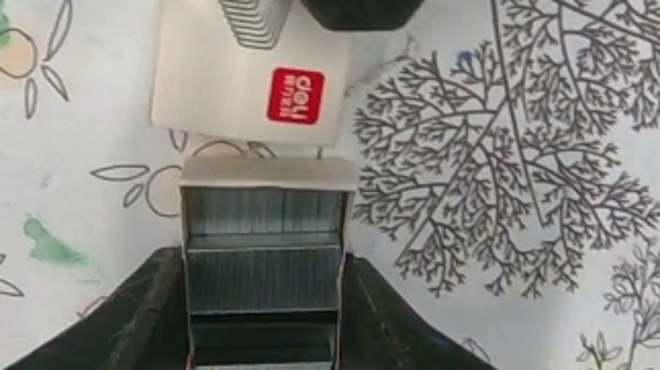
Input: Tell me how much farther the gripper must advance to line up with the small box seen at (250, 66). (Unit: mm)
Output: 11 millimeters along the approach axis.
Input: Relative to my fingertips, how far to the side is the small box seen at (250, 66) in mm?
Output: About 2 millimeters left, I think.
